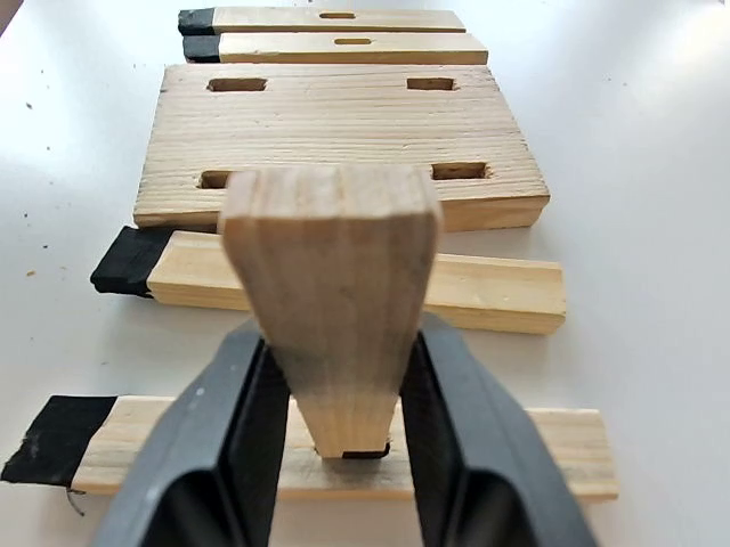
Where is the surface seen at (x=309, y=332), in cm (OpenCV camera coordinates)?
(-0.8, 0.7, 6.5)

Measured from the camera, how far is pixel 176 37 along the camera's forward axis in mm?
292

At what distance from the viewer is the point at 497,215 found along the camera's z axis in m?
0.201

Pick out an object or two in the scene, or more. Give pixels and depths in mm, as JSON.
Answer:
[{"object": "crossbar", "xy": [332, 285], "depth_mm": 58}]

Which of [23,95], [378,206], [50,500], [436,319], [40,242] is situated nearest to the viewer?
[378,206]

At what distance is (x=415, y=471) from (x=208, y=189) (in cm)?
17.2

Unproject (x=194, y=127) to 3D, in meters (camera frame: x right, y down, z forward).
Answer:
(-0.095, -0.100, 0.207)

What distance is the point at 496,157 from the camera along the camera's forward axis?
20.3cm

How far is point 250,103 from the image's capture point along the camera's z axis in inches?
8.67

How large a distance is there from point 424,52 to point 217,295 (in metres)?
0.235

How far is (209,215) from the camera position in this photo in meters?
0.180

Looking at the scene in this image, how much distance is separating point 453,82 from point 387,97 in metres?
0.052

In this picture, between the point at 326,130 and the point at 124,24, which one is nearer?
the point at 326,130

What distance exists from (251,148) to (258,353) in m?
0.169

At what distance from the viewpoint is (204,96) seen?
22.1 centimetres

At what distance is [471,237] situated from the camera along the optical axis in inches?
8.05

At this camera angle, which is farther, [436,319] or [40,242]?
[40,242]

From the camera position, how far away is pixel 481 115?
0.728 feet
